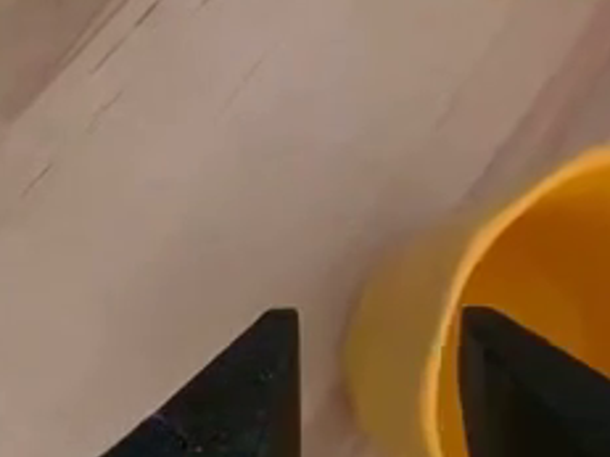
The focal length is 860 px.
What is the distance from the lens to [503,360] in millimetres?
90

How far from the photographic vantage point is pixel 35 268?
0.23 m

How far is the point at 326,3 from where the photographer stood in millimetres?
244

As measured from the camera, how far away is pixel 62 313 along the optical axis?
0.744 ft

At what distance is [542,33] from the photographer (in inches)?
10.08

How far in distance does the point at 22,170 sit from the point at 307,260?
8.0 cm

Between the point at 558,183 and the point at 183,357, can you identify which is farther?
the point at 183,357

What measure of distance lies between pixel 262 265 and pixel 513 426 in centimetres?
15.5

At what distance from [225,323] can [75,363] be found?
4.1 centimetres

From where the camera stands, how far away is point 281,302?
0.24m

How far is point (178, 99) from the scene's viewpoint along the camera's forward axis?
235mm

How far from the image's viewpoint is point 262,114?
239 mm

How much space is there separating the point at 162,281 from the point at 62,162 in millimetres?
41

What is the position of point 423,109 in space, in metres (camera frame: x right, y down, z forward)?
(0.035, -0.035, 0.248)

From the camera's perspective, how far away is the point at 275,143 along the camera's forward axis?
9.43 inches

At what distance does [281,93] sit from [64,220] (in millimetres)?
68

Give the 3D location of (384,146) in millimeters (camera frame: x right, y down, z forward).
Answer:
(23, -24, 245)

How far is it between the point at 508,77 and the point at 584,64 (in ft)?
0.08

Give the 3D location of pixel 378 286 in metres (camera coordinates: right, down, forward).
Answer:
(0.019, 0.015, 0.227)
